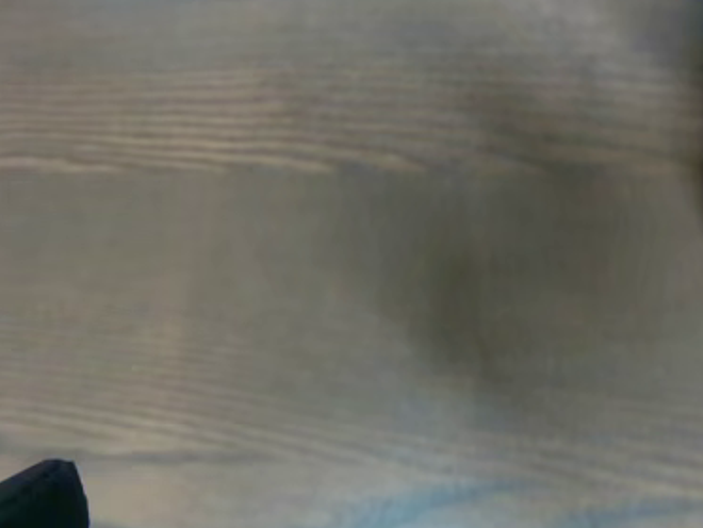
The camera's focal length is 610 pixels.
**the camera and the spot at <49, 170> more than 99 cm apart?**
Nope

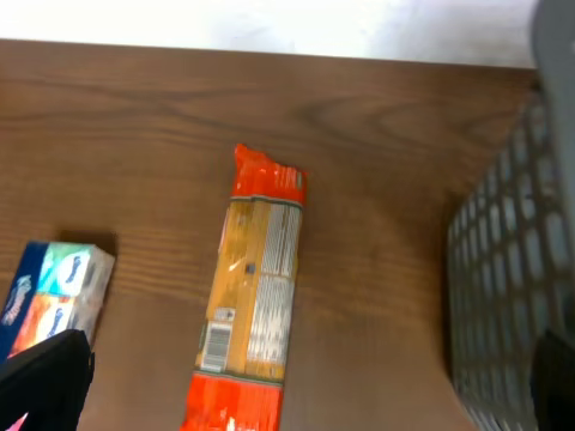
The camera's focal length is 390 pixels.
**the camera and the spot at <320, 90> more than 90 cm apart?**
Nope

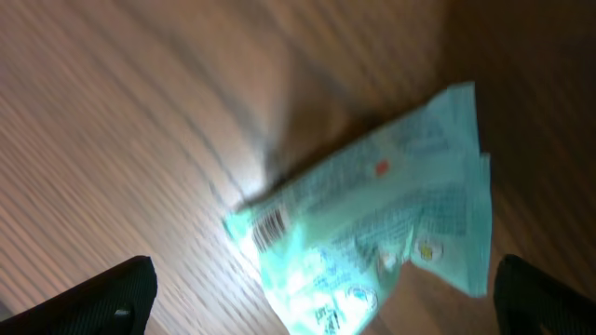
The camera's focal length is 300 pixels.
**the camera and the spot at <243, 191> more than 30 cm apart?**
Nope

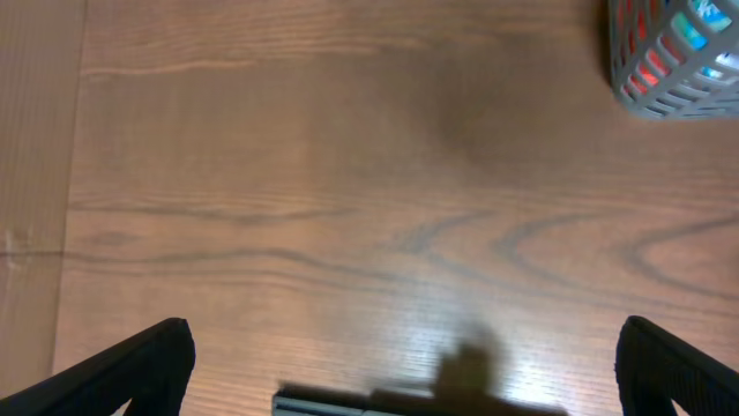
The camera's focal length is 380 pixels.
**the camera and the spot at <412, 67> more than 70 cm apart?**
Nope

